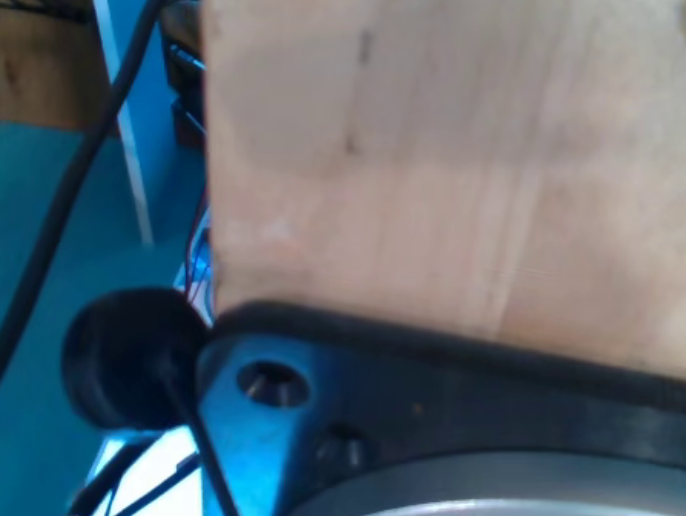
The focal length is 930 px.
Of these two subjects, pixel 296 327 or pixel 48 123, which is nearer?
pixel 296 327

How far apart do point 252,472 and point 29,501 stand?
37.91 inches

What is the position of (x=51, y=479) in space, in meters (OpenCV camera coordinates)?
(-0.325, 0.247, 1.053)

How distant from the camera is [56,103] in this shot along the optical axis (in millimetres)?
1432

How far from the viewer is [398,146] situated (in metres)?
0.115

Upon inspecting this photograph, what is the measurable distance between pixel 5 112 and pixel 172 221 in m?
0.376

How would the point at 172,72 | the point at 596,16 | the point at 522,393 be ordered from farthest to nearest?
the point at 172,72
the point at 522,393
the point at 596,16

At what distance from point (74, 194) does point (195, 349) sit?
1.243m

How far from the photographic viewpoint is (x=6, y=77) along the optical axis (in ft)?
4.649

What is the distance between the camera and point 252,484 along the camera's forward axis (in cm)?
16.5

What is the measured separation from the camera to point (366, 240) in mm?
127

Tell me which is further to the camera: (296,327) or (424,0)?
(296,327)

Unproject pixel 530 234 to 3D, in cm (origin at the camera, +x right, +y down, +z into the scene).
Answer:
(2.4, -0.3, 12.0)

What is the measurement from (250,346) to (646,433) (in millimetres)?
59

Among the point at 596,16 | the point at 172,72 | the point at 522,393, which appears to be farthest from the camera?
the point at 172,72

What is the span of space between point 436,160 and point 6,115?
1.474m

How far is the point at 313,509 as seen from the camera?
0.153m

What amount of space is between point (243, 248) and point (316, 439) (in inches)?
1.51

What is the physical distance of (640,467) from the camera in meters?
0.136

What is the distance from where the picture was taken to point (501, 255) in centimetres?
12.4

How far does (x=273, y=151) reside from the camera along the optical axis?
0.119 m

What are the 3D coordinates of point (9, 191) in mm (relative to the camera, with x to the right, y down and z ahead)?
(-488, -98, 1380)

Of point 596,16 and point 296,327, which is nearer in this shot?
point 596,16
